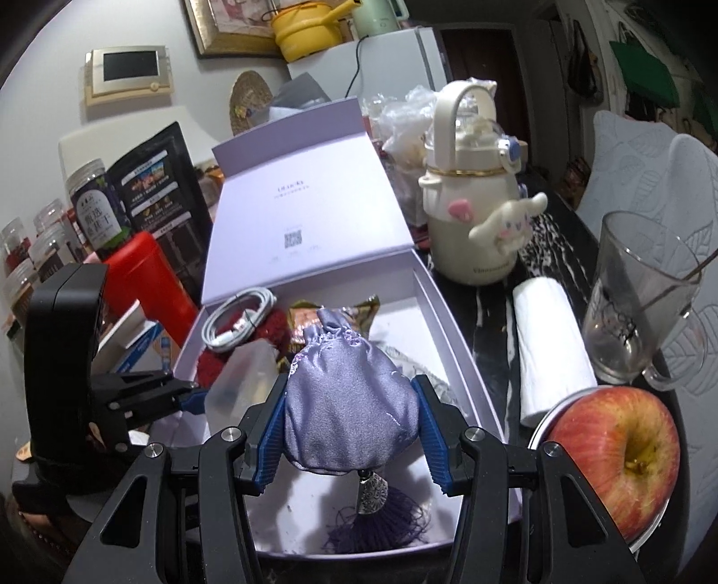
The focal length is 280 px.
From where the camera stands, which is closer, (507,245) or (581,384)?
(581,384)

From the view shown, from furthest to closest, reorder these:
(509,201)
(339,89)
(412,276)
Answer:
(339,89) → (412,276) → (509,201)

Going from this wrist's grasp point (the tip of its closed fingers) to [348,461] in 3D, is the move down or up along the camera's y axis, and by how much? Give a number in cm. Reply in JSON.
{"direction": "down", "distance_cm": 1.7}

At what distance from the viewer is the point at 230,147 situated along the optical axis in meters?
0.32

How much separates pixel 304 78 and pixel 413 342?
48.5cm

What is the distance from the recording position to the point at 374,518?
0.09 m

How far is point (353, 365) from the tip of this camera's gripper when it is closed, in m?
0.03

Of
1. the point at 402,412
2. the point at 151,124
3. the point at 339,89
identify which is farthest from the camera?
the point at 339,89

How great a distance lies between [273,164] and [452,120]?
10.32 inches

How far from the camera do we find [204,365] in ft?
0.66

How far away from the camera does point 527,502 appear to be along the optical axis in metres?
0.06

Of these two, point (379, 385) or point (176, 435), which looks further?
point (176, 435)

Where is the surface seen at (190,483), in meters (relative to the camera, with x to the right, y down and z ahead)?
(-0.050, 0.054, 0.062)

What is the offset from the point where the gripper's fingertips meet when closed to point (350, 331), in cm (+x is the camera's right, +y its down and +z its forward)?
(-0.2, -2.5, -0.3)

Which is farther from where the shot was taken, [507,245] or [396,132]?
[396,132]

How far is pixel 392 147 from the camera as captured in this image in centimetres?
29.5

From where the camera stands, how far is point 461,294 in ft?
0.85

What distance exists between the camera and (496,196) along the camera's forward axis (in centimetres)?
19.0

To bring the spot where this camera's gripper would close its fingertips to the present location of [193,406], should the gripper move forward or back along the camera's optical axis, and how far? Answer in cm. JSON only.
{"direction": "forward", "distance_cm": 2.2}

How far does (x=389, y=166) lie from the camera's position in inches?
12.90

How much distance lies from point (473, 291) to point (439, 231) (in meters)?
0.07

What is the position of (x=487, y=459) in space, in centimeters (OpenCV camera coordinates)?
(3.8, 4.3, 6.3)

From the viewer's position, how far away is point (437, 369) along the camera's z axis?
200 mm

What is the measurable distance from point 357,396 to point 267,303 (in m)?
0.16

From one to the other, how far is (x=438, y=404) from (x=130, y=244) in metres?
0.34

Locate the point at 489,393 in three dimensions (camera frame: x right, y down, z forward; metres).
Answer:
(0.099, 0.062, 0.176)

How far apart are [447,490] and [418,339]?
16.9cm
